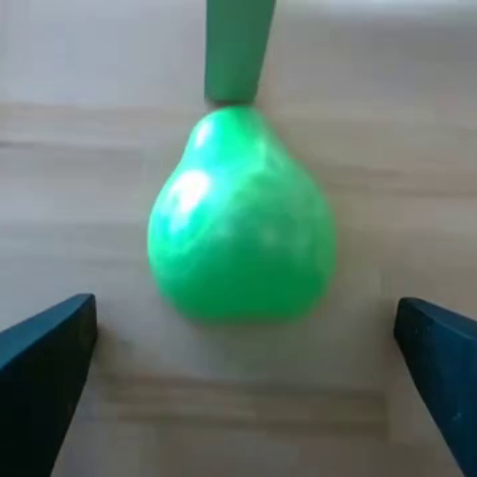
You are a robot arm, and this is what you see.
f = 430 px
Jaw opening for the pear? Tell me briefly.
Roughly 4.3cm.
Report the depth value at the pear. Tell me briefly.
About 9.2cm from the camera.
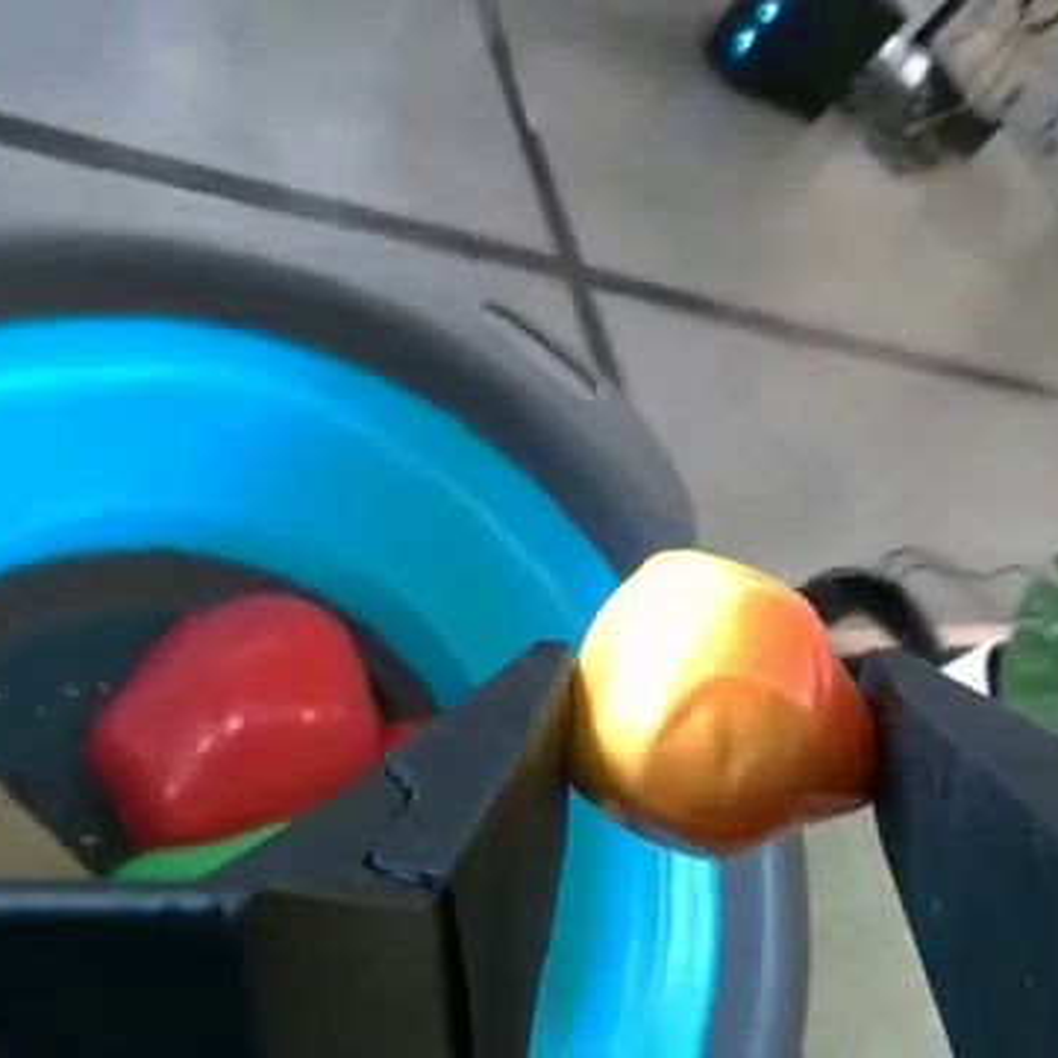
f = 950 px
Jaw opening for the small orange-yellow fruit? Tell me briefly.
Roughly 2.9cm.
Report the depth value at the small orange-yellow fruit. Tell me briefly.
About 8.5cm from the camera.
